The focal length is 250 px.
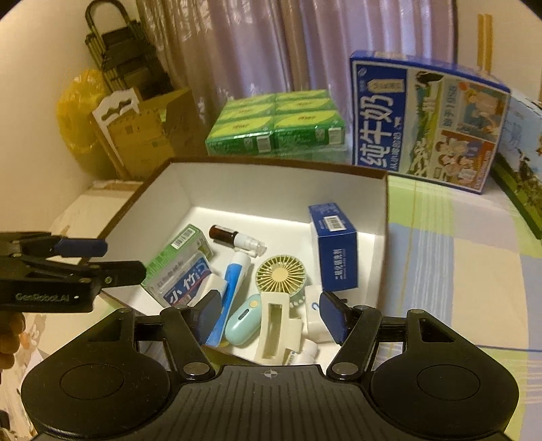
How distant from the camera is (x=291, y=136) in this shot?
1.443 feet

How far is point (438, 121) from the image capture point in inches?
12.88

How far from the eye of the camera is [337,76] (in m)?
1.167

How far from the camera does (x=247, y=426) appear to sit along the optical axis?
39 millimetres

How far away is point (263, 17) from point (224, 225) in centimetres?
130.7

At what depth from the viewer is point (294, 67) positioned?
1146 millimetres

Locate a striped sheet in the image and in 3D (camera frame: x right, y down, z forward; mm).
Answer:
(457,271), at (269, 54, 293)

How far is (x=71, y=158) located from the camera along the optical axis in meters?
1.153

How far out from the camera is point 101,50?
3.249 ft

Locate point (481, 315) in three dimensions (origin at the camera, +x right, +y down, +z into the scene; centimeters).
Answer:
(28.3, 10.9, 24.1)

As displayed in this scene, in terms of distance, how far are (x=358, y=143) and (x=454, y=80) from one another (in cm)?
22.2

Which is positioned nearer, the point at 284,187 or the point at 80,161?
the point at 284,187

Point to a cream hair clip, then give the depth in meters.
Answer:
[274, 326], 0.262 meters

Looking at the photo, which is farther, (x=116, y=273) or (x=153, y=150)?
(x=153, y=150)

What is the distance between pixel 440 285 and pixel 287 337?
22.1 cm

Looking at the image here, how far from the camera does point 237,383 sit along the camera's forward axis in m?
0.053

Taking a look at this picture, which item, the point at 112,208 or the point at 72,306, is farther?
the point at 112,208

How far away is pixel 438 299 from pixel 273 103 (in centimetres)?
51.8

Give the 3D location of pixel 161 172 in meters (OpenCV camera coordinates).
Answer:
(-0.183, -0.102, 0.386)

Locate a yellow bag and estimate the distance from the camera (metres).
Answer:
(81, 115), 0.953 metres
